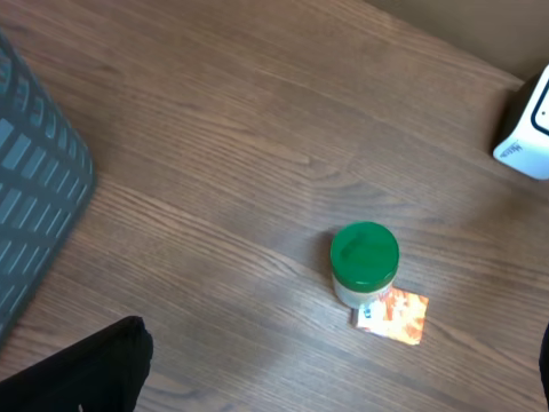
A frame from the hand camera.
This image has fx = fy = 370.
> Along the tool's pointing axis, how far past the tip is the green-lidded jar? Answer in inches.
9.1 inches.
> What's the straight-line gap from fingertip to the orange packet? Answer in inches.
12.9 inches.
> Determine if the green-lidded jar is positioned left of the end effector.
No.
